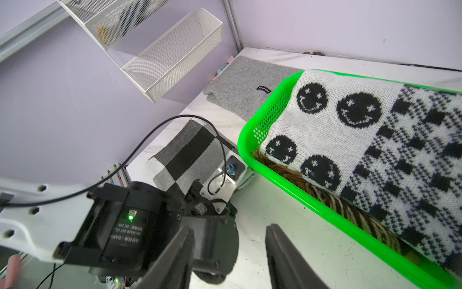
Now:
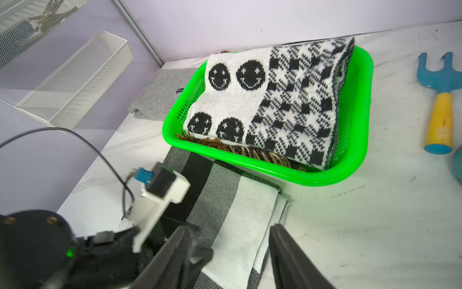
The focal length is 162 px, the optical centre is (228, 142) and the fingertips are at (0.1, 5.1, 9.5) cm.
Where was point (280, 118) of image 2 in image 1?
[395, 181]
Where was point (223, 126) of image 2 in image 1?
[312, 163]
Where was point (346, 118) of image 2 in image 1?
out of view
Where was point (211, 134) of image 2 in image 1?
[294, 166]
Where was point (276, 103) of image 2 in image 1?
[390, 158]
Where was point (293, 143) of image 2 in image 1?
[418, 227]
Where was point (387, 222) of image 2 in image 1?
out of view
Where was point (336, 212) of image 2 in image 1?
out of view
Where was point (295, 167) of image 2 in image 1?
[403, 251]
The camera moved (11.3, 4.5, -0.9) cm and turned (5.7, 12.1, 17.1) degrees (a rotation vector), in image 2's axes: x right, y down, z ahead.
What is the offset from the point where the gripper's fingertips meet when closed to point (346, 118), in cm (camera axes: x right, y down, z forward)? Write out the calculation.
Same point in image 1: out of view, so can't triangulate
Depth ≈ 26.3 cm
Right of the camera ≈ 19.2 cm
Down from the camera ≈ -3.6 cm
Offset = (right, down, depth) - fingertips = (19.2, -3.6, 26.3) - (0.1, 5.1, 9.5) = (19.1, -8.7, 16.8) cm
Between the fingers? no
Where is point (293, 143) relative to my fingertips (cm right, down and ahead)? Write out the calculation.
Same point in image 1: (418, 227)
Lens distortion: small
With the camera's turn undone = (418, 227) rotated by (-5.7, -12.1, -17.1) degrees = (372, 182)
Shift in x = 372 - 293 = 79 px
Pixels from centre = 372 - 228 = 144 px
Depth = (focal length * move right - pixels from centre * move ahead) / shift = (162 * 11.3 - 144 * (-0.9)) / 79 = (1830.6 - (-129.6)) / 79 = 1960.2 / 79 = 24.8 cm
Right of the camera = (x - centre x) * depth / focal length = (293 - 228) * 24.8 / 162 = 10.0 cm
Down from the camera = (y - centre y) * depth / focal length = (143 - 142) * 24.8 / 162 = 0.2 cm
Offset = (right, down, depth) - fingertips = (10.0, 0.2, 24.8) - (0.1, 5.1, 9.5) = (9.9, -4.9, 15.3) cm
Between the fingers? no
